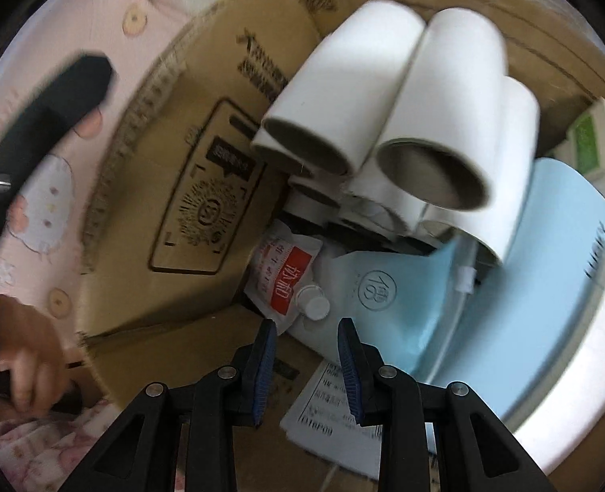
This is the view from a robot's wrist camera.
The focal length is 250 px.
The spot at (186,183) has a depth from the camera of 12.4 centimetres.
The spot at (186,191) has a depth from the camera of 12.6 centimetres.
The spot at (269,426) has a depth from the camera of 9.1 centimetres.
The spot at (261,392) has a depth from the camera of 7.4 centimetres.
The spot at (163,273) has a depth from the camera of 13.2 centimetres.
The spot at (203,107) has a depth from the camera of 10.9 centimetres.
